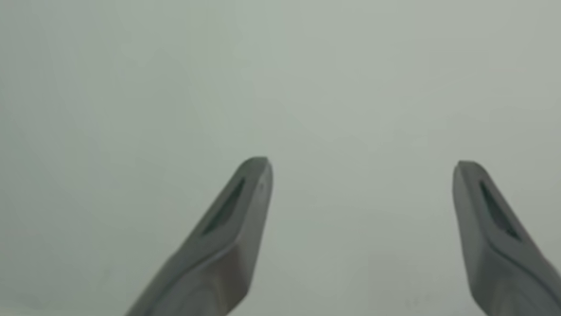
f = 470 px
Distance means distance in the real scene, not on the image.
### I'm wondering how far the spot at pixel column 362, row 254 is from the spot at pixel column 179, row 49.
41.1 cm.

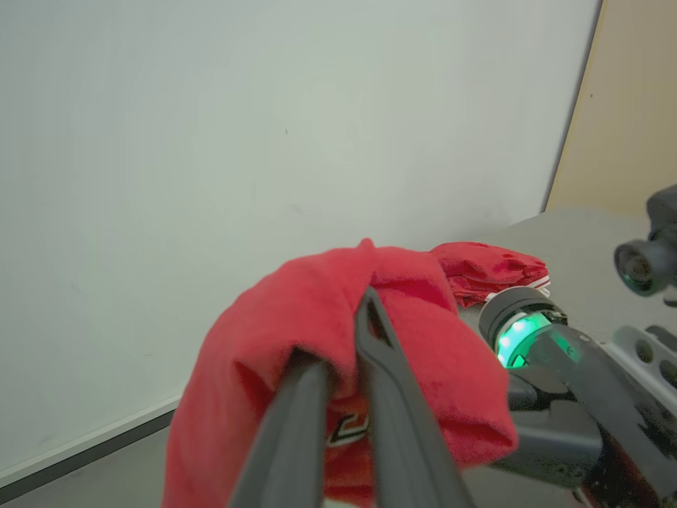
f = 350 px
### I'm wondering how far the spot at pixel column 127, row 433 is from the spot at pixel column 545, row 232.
105.8 cm.

